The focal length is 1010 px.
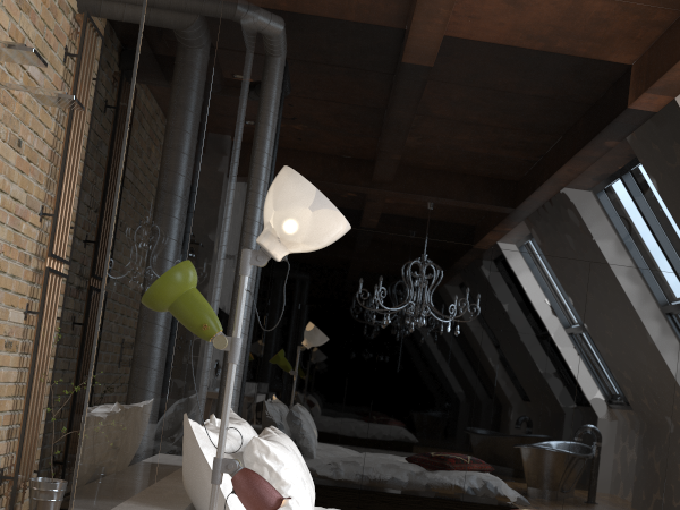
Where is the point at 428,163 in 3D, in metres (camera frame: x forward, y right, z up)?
(6.63, 0.59, 0.60)

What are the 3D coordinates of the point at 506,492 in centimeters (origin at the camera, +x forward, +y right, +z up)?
(636, 107, -154)

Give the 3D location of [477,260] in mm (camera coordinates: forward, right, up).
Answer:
(6551, 902, -33)

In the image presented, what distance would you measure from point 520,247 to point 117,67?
9.35 feet

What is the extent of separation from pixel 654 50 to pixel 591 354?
197cm

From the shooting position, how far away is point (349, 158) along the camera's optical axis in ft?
21.7

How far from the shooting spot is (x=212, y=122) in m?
4.46

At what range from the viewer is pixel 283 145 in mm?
6625

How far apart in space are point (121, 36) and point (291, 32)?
3.56 feet

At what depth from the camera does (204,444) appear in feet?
10.7

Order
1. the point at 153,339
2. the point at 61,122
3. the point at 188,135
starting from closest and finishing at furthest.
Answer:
the point at 153,339 < the point at 188,135 < the point at 61,122

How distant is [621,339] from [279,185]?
167 inches

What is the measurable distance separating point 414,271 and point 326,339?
72 centimetres

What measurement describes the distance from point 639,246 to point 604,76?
45.9 inches

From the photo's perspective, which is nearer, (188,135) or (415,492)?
(188,135)

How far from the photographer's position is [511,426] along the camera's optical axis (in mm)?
6418

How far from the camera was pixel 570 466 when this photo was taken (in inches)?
252

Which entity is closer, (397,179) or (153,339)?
(153,339)

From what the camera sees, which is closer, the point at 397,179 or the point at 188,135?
the point at 188,135

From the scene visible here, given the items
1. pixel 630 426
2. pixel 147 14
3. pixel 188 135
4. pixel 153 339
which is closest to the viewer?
pixel 147 14

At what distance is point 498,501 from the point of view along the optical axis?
635 centimetres

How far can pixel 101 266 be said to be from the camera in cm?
650

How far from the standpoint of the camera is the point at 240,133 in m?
5.62
